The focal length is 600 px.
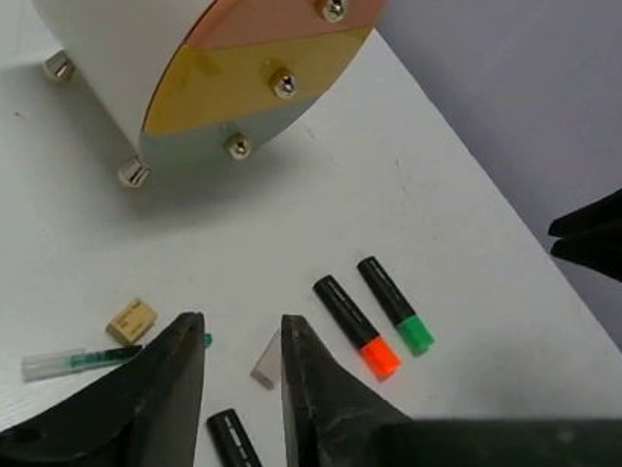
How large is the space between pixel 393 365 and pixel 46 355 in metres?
0.298

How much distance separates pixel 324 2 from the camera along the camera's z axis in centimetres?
42.2

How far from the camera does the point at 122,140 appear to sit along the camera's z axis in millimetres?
537

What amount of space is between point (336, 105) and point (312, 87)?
0.221 metres

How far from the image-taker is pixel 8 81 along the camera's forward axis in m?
0.504

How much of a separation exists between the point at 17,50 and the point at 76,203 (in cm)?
17.1

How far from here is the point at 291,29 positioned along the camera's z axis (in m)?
0.434

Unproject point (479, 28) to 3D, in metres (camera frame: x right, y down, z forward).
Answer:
(0.239, -0.292, 0.882)

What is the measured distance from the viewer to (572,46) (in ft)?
2.636

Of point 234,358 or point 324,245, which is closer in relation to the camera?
point 234,358

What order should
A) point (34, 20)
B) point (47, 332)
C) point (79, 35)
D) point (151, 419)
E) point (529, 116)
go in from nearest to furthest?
point (151, 419) → point (47, 332) → point (79, 35) → point (34, 20) → point (529, 116)

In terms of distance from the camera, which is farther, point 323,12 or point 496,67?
point 496,67

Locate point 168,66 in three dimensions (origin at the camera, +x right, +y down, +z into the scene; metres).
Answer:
(-0.094, -0.109, 0.388)

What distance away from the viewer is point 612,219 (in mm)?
458

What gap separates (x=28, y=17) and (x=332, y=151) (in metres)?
0.345

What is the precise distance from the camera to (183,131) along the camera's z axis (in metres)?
0.448

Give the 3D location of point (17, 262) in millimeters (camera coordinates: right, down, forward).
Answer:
(-214, 21, 419)

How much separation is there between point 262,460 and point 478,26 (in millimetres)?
699

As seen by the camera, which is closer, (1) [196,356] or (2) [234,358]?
(1) [196,356]

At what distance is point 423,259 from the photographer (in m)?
0.674

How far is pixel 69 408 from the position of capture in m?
0.083

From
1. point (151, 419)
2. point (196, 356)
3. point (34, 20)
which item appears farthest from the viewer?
point (34, 20)

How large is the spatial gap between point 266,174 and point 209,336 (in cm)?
21.0
